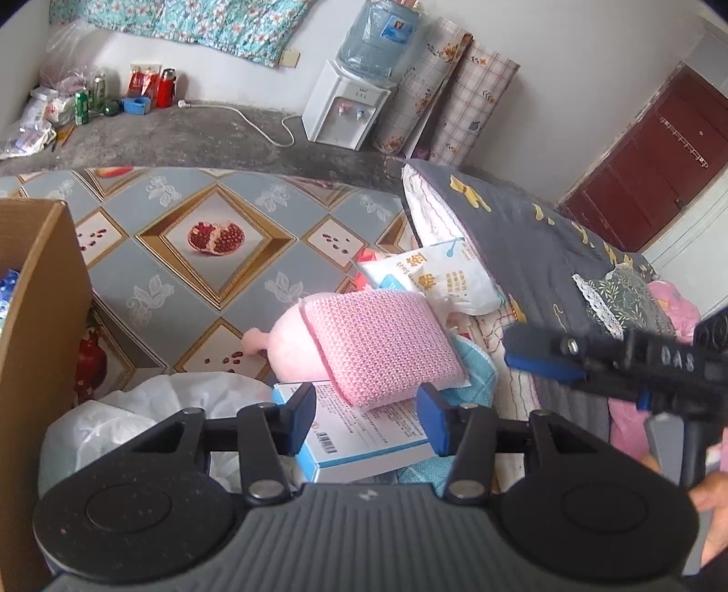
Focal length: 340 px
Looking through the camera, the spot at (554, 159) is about 197.0 cm away.
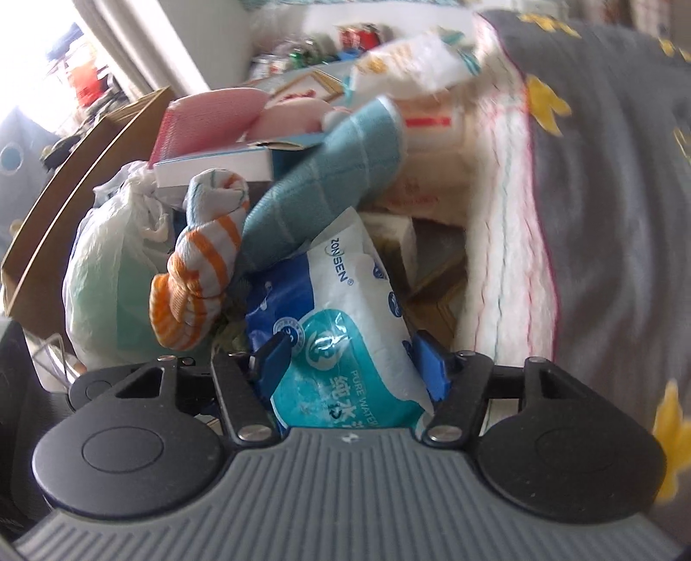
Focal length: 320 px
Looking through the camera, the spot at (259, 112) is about 26.9 cm away.
